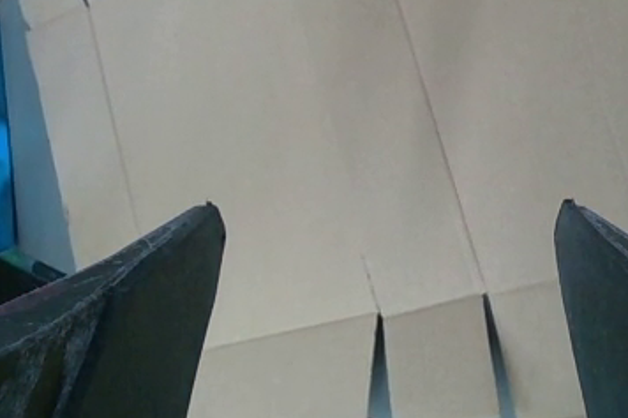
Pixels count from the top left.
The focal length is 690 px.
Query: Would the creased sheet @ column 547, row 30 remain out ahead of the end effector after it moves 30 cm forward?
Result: No
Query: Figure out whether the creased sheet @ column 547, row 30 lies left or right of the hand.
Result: Right
